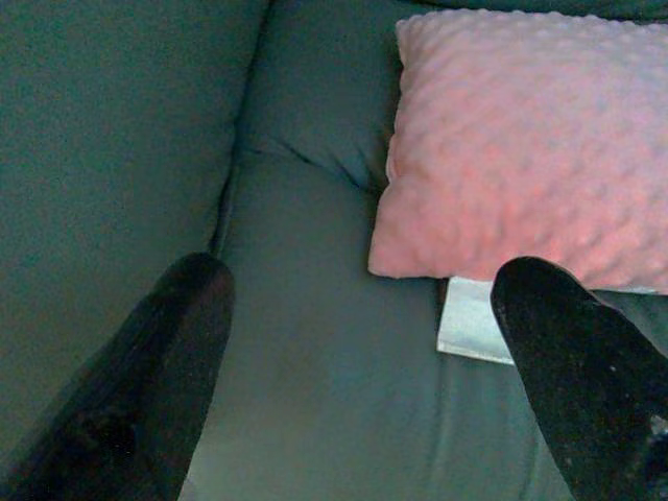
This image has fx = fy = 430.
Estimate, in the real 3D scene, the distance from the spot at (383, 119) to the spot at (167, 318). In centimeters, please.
30.3 cm
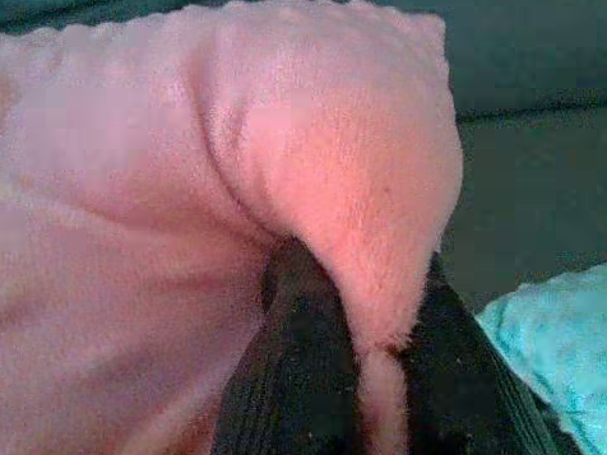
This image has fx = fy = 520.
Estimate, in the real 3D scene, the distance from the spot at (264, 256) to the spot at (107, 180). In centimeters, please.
3.4 cm
